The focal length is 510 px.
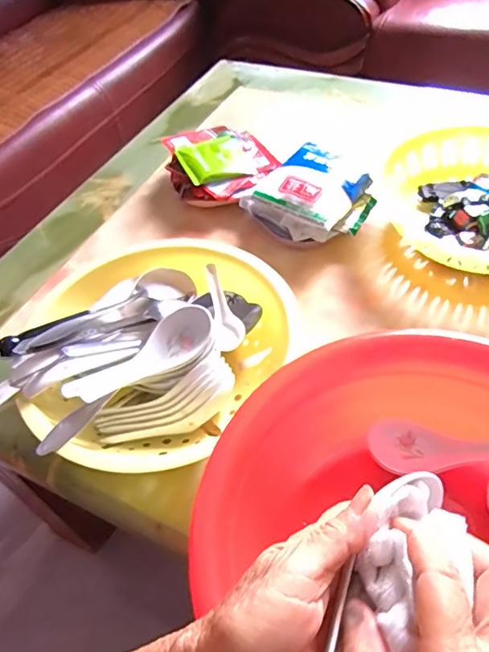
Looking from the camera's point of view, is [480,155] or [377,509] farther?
[480,155]

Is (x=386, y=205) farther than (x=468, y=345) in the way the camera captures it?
Yes

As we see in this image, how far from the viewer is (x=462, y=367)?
1.283 ft

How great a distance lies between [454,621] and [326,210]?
0.439 m

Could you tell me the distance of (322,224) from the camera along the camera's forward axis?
555mm

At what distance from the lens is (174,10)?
4.536 ft

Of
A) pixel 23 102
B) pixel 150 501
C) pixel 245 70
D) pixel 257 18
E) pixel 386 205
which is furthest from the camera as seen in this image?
pixel 257 18

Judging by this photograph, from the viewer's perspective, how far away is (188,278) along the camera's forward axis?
0.532 metres

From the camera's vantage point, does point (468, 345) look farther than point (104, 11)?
No

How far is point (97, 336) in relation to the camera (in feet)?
1.513

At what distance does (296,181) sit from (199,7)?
104.6cm

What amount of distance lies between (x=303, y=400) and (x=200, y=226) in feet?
1.134

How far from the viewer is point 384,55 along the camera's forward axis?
122.6 cm

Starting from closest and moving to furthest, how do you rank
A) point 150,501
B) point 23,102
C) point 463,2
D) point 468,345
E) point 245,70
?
point 468,345
point 150,501
point 245,70
point 23,102
point 463,2

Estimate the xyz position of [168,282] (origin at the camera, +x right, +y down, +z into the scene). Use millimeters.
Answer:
(-79, -45, 526)

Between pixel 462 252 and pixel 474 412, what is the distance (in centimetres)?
19.5

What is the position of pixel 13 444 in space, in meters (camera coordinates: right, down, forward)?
(-0.217, 0.111, 0.477)

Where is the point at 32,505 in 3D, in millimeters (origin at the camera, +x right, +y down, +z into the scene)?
(-366, 309, 878)

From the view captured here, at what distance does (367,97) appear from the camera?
2.679ft

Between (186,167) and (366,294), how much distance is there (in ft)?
0.927

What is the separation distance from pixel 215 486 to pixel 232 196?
0.405m

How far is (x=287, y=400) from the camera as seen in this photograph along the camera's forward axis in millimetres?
385

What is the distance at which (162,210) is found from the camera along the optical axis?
68.7 cm
